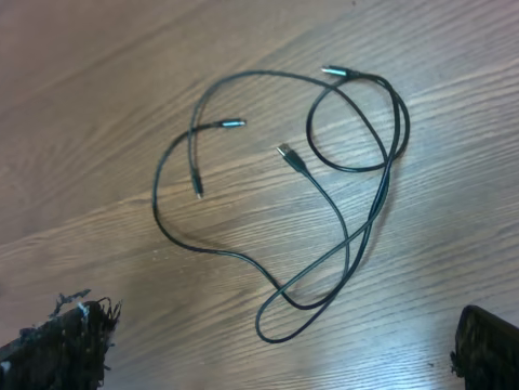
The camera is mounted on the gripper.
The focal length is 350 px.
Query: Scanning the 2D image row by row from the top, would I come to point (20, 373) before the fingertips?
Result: no
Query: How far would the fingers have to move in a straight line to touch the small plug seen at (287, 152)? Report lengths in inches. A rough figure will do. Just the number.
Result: 13
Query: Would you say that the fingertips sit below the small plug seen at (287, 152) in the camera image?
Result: yes
